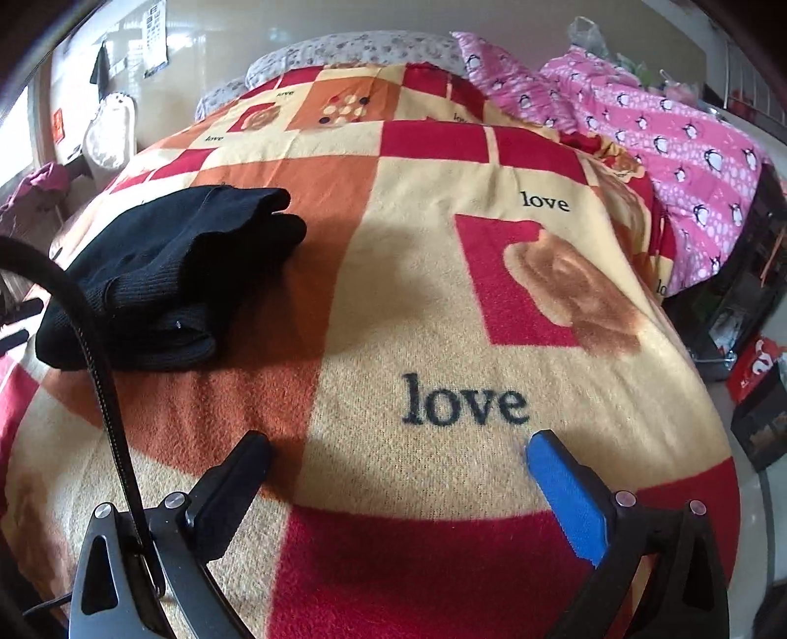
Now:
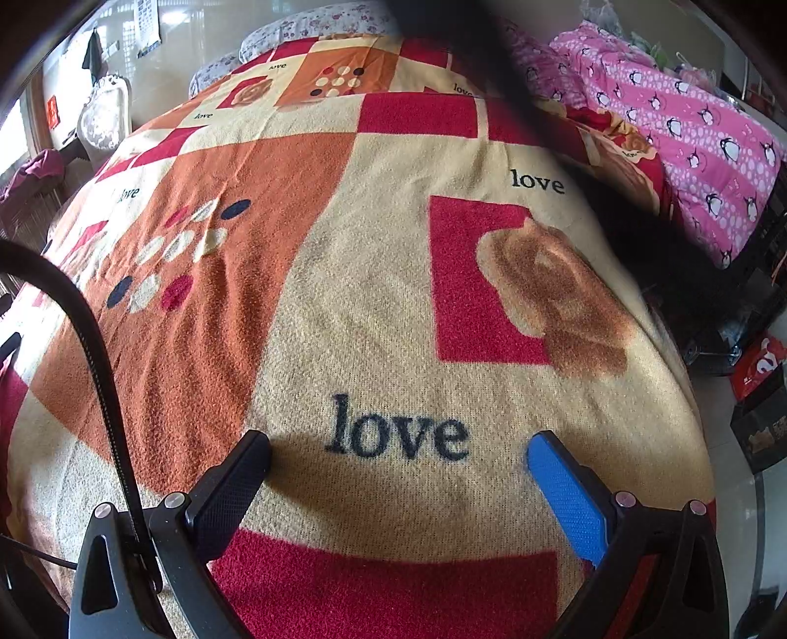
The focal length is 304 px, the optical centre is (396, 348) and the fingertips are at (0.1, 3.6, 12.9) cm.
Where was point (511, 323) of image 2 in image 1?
[543, 315]
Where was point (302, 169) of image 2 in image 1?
[331, 188]
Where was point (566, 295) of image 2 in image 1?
[583, 293]
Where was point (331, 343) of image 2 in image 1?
[393, 331]
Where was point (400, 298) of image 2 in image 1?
[447, 296]
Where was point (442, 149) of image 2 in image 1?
[459, 173]
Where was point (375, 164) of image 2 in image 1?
[399, 185]
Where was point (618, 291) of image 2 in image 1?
[625, 291]
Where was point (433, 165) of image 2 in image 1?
[452, 187]
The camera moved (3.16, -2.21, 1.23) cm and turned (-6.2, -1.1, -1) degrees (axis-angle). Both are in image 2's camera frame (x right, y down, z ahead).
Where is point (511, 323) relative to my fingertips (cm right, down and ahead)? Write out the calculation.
Match in image 1: (543, 315)
Lens distortion: too large to triangulate
Estimated depth ~ 14.4 cm
Right of the camera ~ 5.8 cm
Down from the camera ~ -1.3 cm
From the fingertips = (right, down, depth) - fingertips = (5.8, -1.3, 14.4) - (0.1, 3.6, 12.9) = (5.7, -4.9, 1.5) cm
Between the fingers? no
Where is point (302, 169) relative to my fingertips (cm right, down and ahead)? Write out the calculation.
Match in image 1: (331, 188)
Lens distortion: too large to triangulate
Estimated depth ~ 24.2 cm
Right of the camera ~ -8.9 cm
Down from the camera ~ -17.0 cm
From the fingertips = (right, down, depth) - fingertips = (-8.9, -17.0, 24.2) - (0.1, 3.6, 12.9) = (-9.0, -20.6, 11.3) cm
Between the fingers? no
